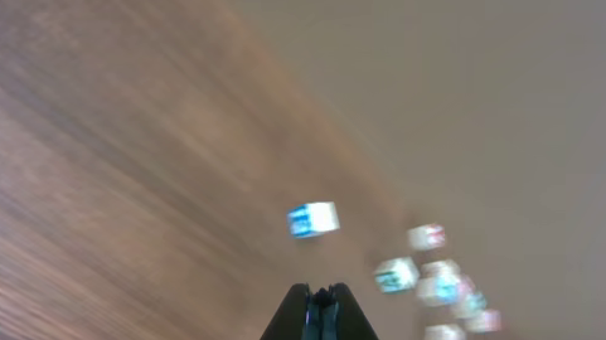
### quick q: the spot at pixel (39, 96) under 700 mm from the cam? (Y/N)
Y

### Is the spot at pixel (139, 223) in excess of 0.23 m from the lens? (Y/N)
Y

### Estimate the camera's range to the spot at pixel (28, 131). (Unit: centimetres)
27.4 cm

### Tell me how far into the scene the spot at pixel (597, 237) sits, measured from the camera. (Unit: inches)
22.2 in

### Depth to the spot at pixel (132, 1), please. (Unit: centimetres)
37.7 cm

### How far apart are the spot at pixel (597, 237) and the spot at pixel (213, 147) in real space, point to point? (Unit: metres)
0.551 m

